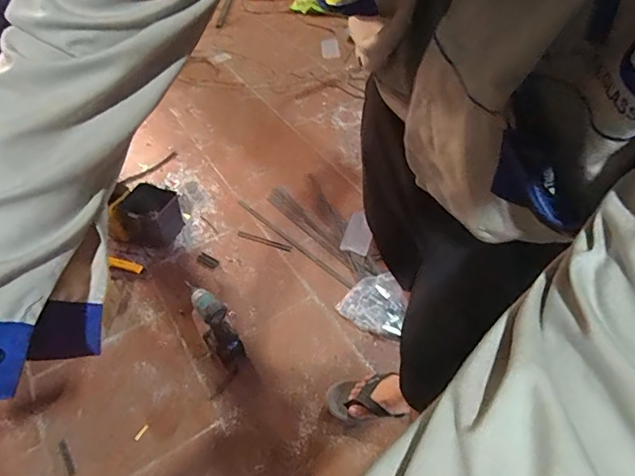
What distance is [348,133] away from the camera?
206.7cm

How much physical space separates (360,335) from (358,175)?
751 mm

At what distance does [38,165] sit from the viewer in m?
0.294

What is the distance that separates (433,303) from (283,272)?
3.064 ft

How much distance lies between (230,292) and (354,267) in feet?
1.357

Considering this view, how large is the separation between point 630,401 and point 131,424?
4.170 feet

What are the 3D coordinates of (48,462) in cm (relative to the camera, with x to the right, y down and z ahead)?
(-67.4, 56.3, 112.7)

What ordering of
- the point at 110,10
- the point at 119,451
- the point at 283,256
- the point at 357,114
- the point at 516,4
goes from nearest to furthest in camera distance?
the point at 516,4 → the point at 110,10 → the point at 119,451 → the point at 283,256 → the point at 357,114

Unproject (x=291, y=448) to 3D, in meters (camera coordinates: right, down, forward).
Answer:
(-0.064, 0.526, 1.126)

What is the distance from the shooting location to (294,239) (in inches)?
63.04

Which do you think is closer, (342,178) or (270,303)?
(270,303)

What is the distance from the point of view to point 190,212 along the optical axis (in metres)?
1.709

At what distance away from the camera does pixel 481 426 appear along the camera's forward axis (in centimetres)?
16.6

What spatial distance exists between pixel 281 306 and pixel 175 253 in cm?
45.4

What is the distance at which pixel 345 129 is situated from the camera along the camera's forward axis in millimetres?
2090

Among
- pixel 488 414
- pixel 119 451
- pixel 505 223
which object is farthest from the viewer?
pixel 119 451

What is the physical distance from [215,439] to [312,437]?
9.63 inches

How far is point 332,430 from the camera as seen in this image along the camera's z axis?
3.757 feet

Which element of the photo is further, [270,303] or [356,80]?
[356,80]

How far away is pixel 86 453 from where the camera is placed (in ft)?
3.728

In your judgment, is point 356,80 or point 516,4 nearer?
point 516,4

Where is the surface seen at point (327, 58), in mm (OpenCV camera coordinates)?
(57, -1004, 2521)

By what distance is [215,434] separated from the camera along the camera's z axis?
1.151 metres
